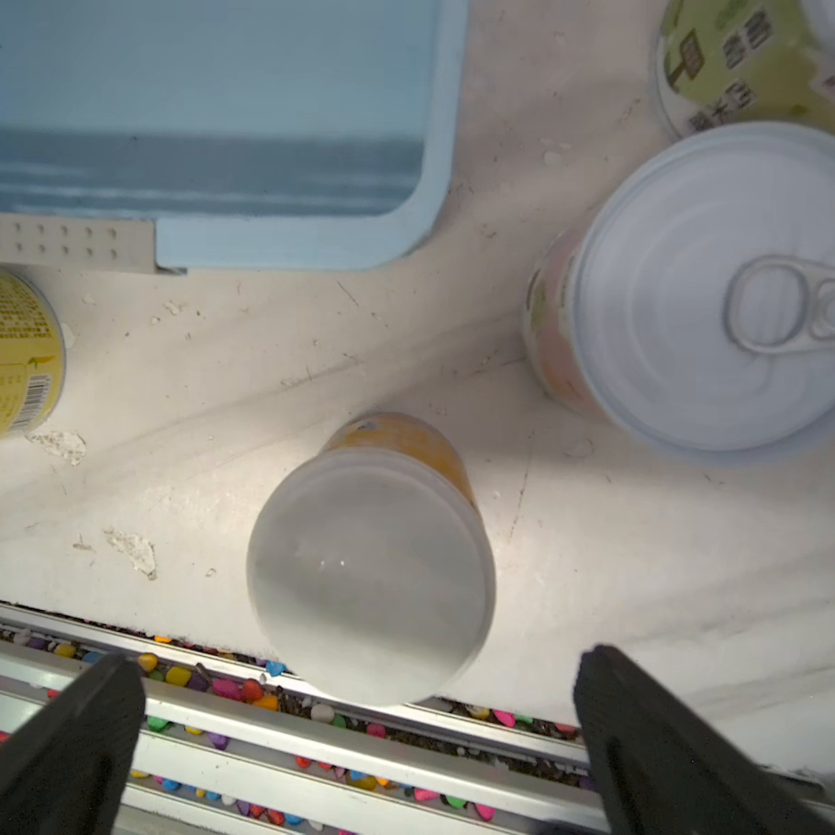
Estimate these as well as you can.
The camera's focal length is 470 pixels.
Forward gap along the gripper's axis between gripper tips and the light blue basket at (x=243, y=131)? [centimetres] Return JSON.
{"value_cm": 14.7}

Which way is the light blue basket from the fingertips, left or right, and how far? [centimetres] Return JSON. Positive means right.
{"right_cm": -4.5}

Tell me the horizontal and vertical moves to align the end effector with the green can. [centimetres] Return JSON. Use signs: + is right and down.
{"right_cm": 10.9, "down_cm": -10.6}

